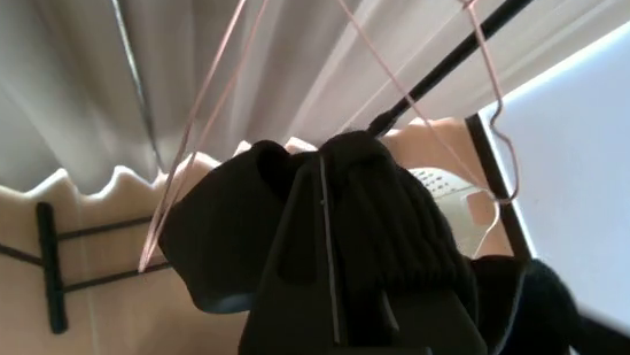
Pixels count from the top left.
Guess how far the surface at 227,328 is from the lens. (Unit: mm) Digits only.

1192

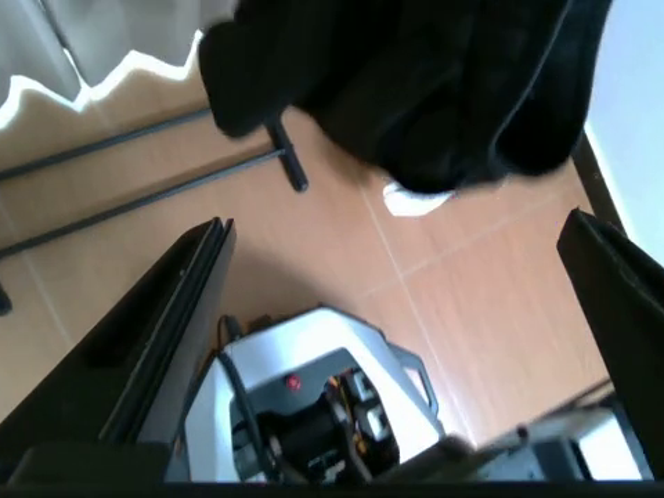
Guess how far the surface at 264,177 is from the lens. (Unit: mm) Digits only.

1223

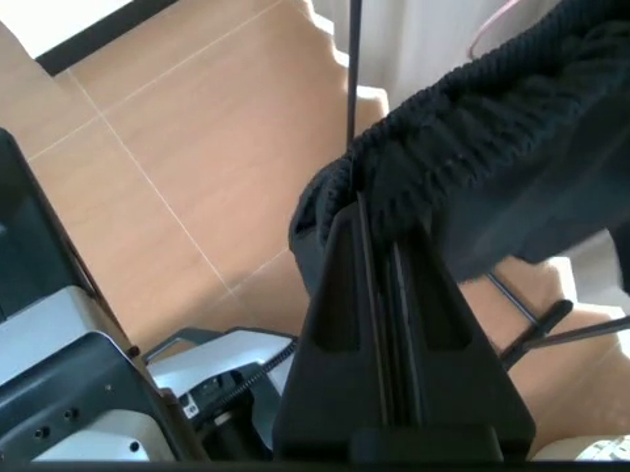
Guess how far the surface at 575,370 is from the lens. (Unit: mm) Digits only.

1118

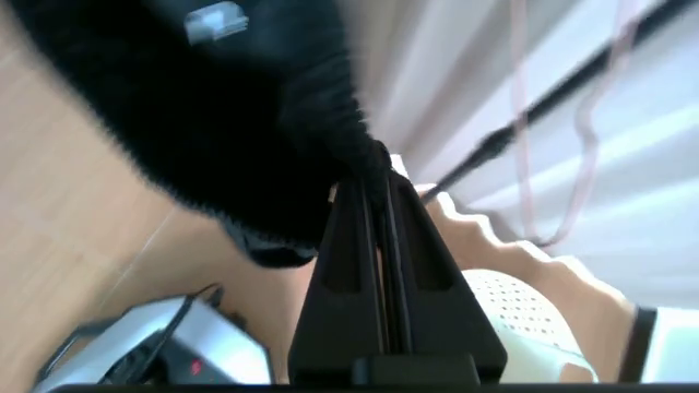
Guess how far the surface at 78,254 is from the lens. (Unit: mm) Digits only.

1057

